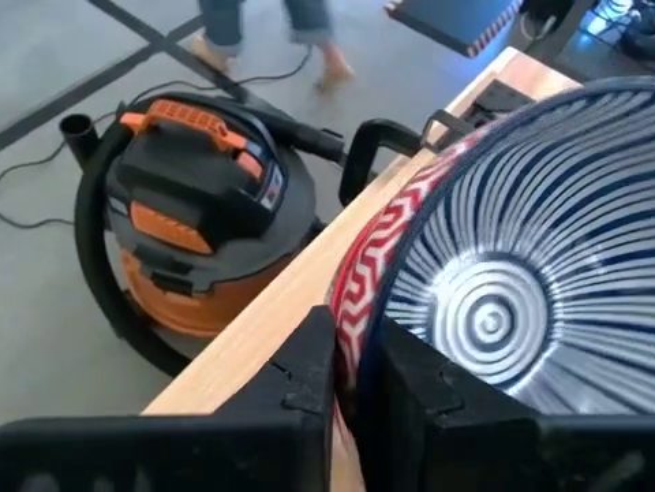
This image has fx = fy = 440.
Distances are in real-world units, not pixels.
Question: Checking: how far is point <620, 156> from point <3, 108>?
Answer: 1.88 m

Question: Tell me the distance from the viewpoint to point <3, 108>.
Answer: 1.48 m

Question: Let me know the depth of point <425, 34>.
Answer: 2.10 m

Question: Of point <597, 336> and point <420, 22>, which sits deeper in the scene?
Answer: Point <420, 22>

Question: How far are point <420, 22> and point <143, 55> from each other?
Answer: 1.27 m

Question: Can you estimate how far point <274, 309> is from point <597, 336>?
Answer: 0.15 m

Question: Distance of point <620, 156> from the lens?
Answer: 0.13 m

